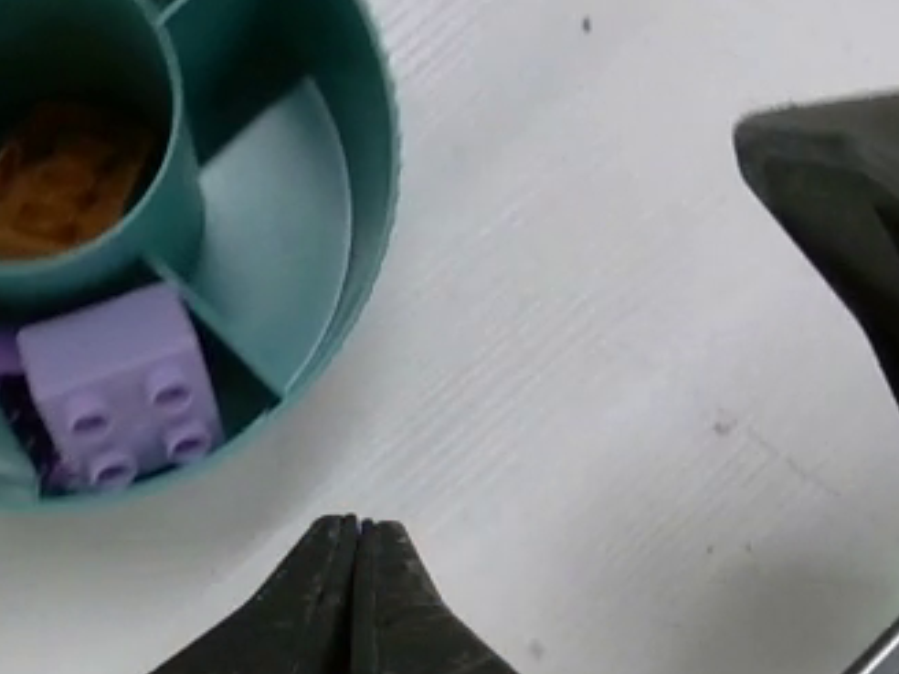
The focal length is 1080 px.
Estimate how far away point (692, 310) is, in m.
0.332
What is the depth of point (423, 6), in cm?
32.2
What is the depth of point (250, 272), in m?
0.287
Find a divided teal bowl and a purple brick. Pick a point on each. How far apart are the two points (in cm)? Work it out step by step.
Divided teal bowl: pixel (305, 146), depth ≈ 28.8 cm
Purple brick: pixel (121, 393), depth ≈ 20.3 cm
Difference in the image plane ≈ 7.4 cm
Depth difference = 28.8 − 20.3 = 8.5 cm
Straight-line distance = √(difference in the image plane² + depth difference²) = √(7.4² + 8.5²) = 11.3 cm
